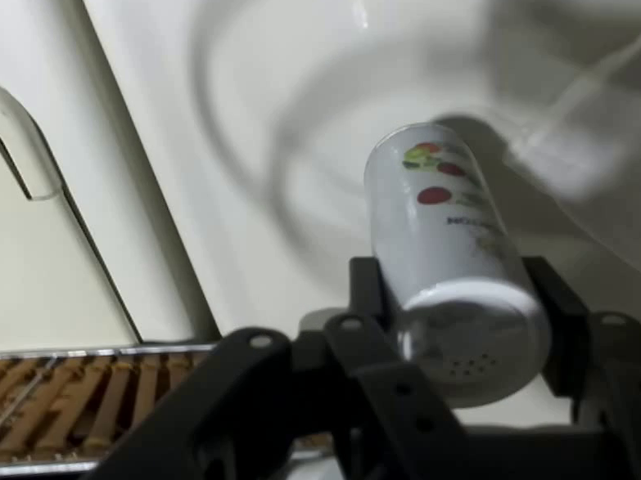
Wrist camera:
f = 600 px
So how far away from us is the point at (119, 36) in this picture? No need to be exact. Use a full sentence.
The estimated depth of the point at (119, 36) from the camera is 237 millimetres.
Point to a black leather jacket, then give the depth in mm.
This image doesn't seem to have a black leather jacket in it.
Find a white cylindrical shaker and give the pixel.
(428, 209)
